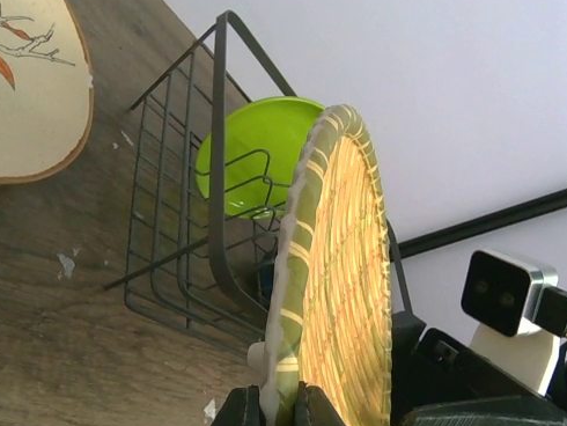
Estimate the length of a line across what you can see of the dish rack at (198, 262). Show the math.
True span ~ 25.7 cm
Edges: (184, 330), (228, 12)
Apparent span = sqrt((228 - 184)**2 + (330 - 12)**2) = 321 px
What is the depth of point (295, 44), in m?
0.59
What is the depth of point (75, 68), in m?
0.30
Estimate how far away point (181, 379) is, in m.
0.35
